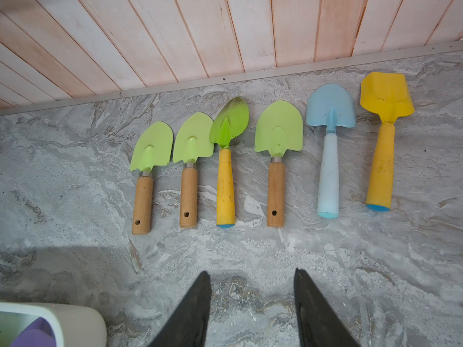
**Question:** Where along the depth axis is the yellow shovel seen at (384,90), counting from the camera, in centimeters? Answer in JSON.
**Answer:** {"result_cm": 26.9}

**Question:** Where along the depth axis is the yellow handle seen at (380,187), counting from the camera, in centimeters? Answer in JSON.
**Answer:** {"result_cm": 22.8}

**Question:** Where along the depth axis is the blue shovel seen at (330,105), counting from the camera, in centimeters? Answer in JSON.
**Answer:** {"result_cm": 28.3}

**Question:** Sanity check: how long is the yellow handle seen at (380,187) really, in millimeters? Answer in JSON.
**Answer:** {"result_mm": 106}

